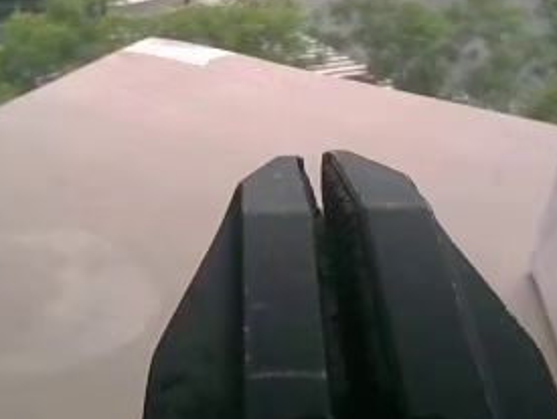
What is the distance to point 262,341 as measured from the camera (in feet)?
0.217

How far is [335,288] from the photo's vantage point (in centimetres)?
7.7

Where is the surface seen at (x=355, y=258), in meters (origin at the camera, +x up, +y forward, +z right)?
(-0.004, 0.076, 0.007)

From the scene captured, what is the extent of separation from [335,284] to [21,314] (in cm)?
31.0

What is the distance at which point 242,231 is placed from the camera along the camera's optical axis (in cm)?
7.8

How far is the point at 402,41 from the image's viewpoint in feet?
3.500

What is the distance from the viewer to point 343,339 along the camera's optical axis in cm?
7.3

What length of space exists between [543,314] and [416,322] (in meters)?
0.334

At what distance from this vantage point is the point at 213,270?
76 mm

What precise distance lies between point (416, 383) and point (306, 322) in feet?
0.033

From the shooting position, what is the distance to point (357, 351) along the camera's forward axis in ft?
0.231

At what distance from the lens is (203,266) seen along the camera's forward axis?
0.077 m

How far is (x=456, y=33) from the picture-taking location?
104.8 centimetres

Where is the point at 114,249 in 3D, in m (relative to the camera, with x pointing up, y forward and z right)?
(-0.020, 0.415, -0.084)

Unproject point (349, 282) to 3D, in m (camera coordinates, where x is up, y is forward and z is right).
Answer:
(-0.007, 0.075, 0.006)

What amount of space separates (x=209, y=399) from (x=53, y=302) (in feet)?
1.064
